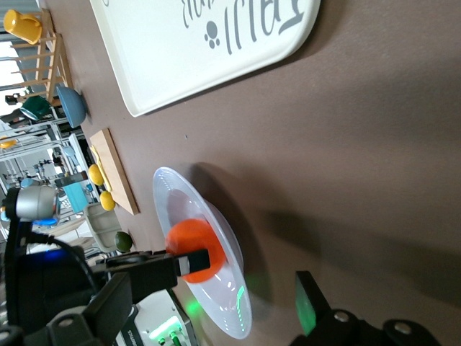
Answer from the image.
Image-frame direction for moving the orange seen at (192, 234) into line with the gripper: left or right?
right
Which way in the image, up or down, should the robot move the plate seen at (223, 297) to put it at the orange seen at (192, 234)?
up
